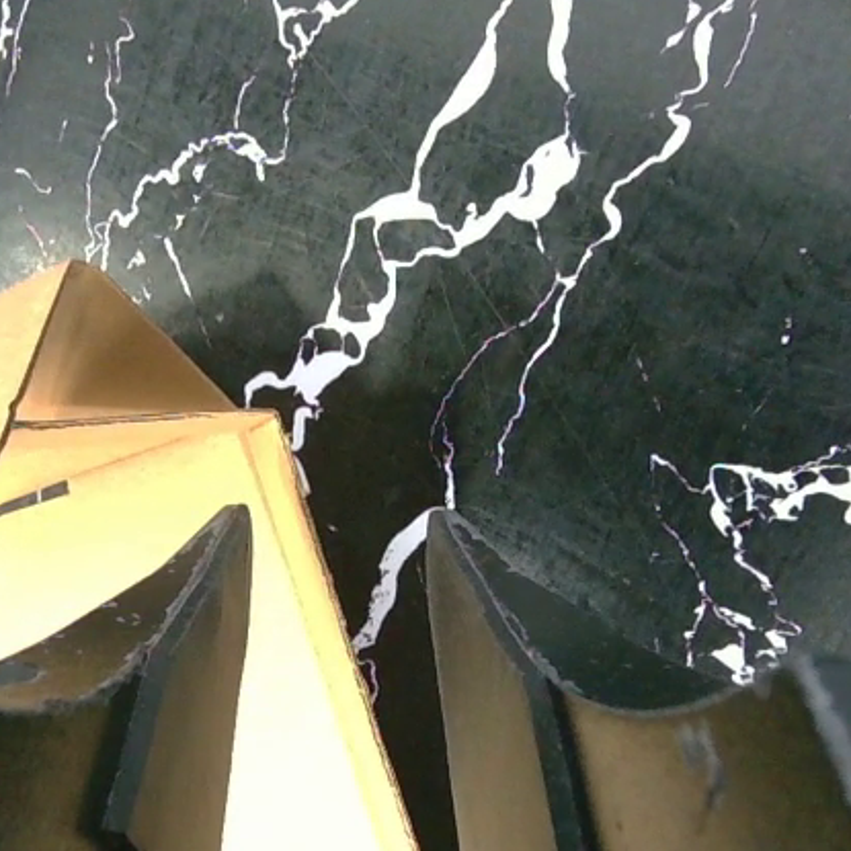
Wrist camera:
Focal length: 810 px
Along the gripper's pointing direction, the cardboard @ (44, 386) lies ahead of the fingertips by 2 cm.
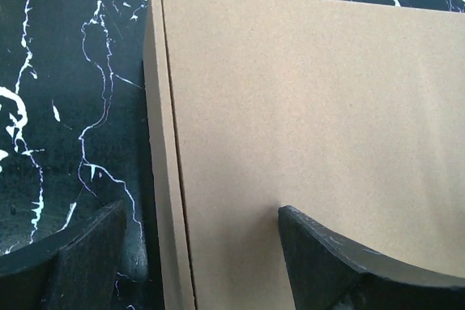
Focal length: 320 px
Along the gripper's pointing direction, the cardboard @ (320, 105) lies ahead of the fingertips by 5 cm.
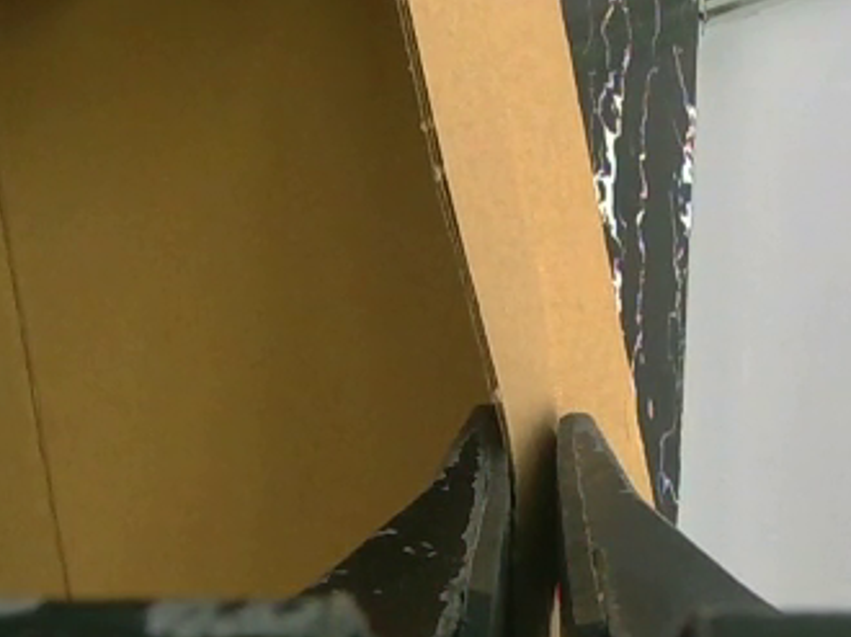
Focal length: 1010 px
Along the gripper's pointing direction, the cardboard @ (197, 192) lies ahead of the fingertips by 6 cm.
